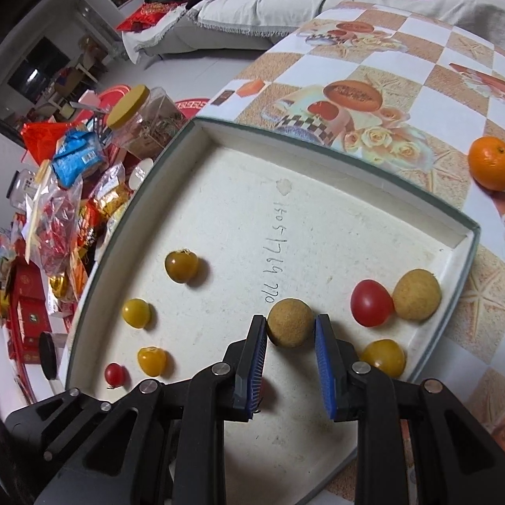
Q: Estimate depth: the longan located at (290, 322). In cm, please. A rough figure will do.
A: 12 centimeters
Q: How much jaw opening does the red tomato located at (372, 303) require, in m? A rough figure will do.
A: 0.02 meters
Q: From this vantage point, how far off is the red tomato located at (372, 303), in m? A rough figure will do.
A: 0.11 meters
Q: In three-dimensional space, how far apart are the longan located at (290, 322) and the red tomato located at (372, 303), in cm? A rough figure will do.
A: 4 centimeters
